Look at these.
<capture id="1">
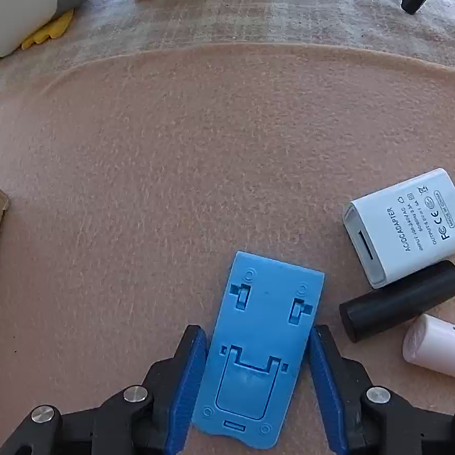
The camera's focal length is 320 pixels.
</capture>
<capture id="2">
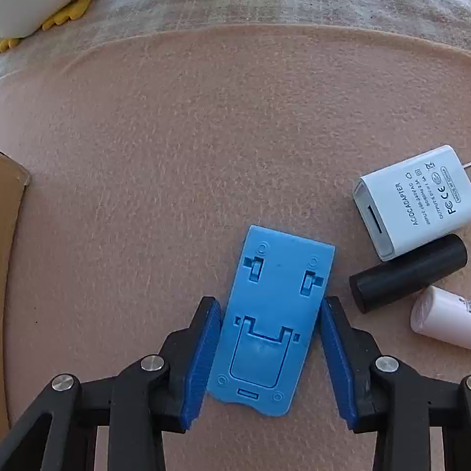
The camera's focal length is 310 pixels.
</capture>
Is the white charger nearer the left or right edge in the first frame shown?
right
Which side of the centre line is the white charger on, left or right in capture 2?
right
